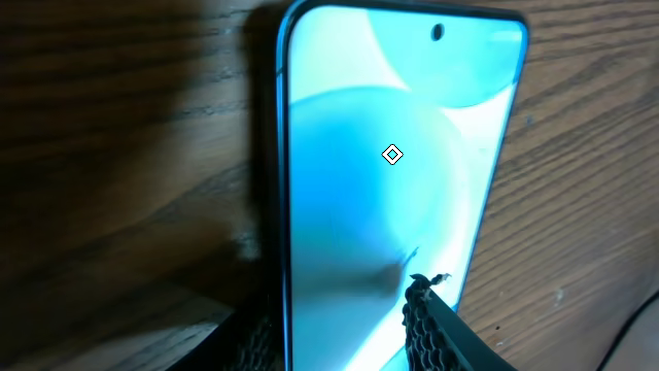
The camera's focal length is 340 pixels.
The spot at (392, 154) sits five centimetres from the gripper's fingertips.
